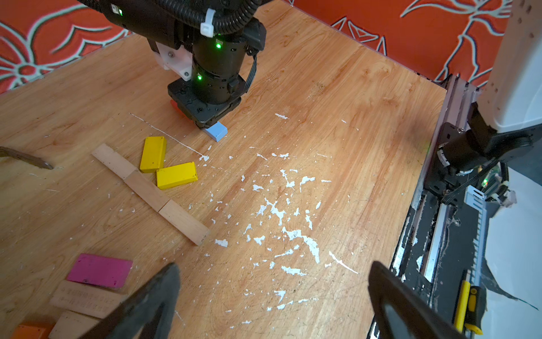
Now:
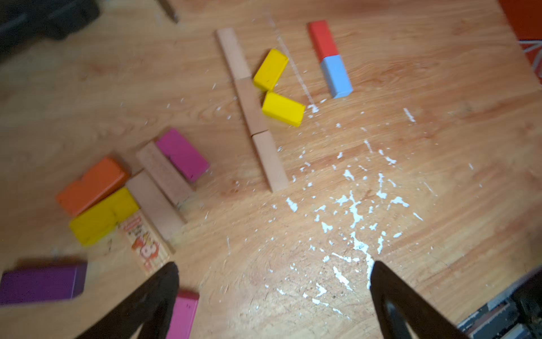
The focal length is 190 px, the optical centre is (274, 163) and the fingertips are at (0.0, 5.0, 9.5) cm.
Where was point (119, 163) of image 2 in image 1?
[37, 321]
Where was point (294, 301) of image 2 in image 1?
[262, 321]
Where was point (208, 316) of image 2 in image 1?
out of view
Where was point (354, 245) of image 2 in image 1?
[290, 237]
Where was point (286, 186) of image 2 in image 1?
[209, 232]
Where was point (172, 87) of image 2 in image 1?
[69, 220]
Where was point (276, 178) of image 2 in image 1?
[195, 232]
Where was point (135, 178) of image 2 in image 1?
[57, 324]
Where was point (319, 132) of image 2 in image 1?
[218, 172]
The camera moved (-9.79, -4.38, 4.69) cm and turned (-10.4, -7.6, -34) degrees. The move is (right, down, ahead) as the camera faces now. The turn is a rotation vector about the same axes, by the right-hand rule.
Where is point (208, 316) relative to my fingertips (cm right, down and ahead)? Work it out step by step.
Same point in image 1: out of view, so can't triangulate
Estimated depth: about 21.3 cm
Right of the camera: about -7.4 cm
Down from the camera: about 16.0 cm
From the fingertips = (right, down, depth) - fingertips = (-7.4, 16.0, 21.3) - (0.0, 5.0, 9.5) = (-7.4, 11.0, 11.8) cm
Between the fingers? no
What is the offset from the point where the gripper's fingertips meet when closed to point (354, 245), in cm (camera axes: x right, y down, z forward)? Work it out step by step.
Same point in image 1: (290, 237)
Lens distortion: small
Corrected for the turn = (290, 237) rotated by (10.4, 7.6, 34) degrees = (280, 205)
Disparity in x = 280 - 354 = -74 px
Pixels from centre = 280 - 274 = 6 px
Depth = (focal length * move right - pixels from centre * move ahead) / disparity = (190 * (-9.79) - 6 * 4.69) / (-74) = (-1860.1 - 28.14) / (-74) = -1888.24 / (-74) = 25.5 cm
Right of the camera: about 10.8 cm
Down from the camera: about 10.3 cm
From the fingertips = (right, down, depth) - fingertips = (10.8, 10.3, 25.5) - (0.0, 5.0, 9.5) = (10.8, 5.3, 16.0) cm
Between the fingers? no
